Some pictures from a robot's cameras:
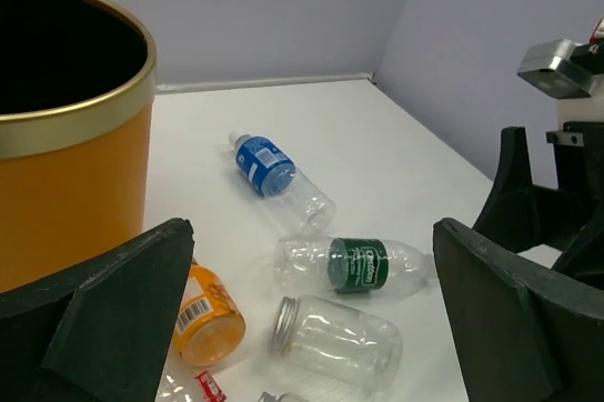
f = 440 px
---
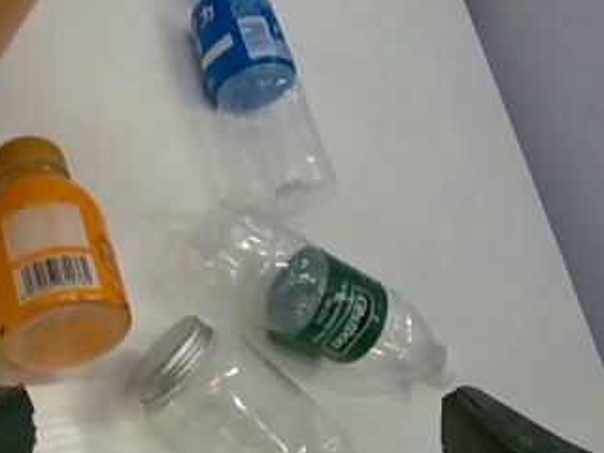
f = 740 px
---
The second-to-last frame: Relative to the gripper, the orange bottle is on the left.
